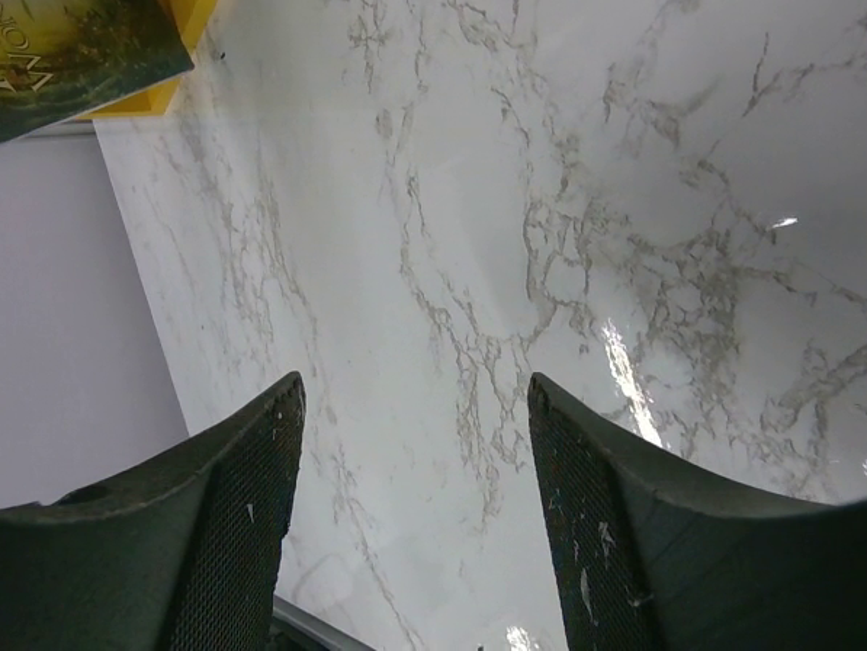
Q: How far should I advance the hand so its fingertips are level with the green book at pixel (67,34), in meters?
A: About 0.238 meters.
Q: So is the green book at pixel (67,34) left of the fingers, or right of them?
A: Left.
